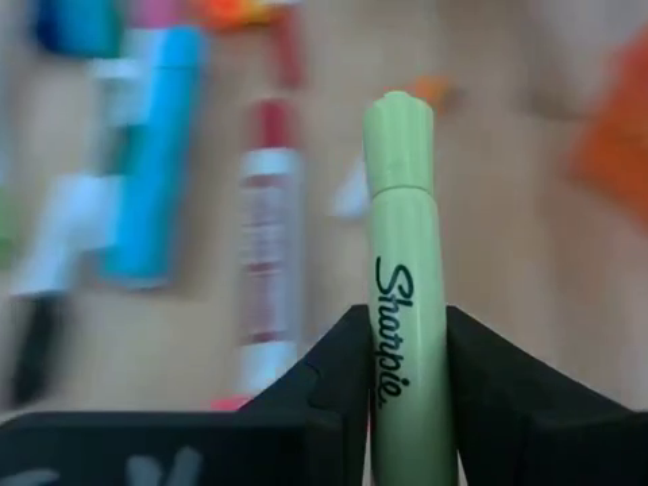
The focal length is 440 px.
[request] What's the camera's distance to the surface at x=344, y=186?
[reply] 0.188 meters
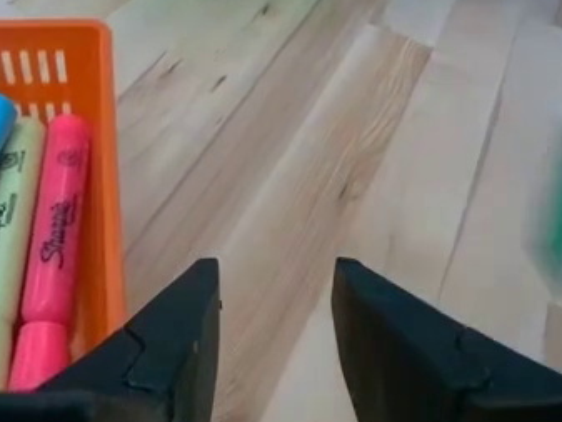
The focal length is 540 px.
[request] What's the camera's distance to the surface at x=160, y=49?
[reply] 0.292 meters
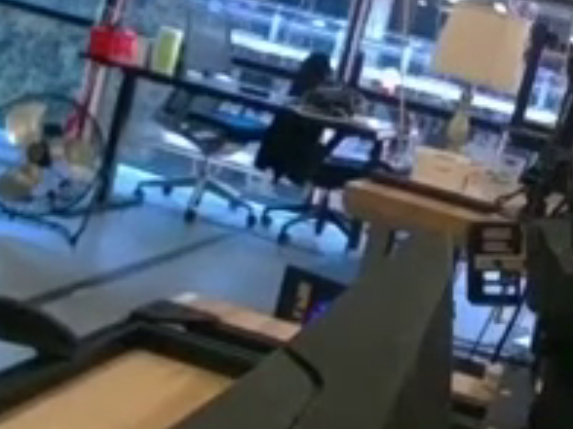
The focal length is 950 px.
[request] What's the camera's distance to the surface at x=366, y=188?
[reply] 2.102 meters
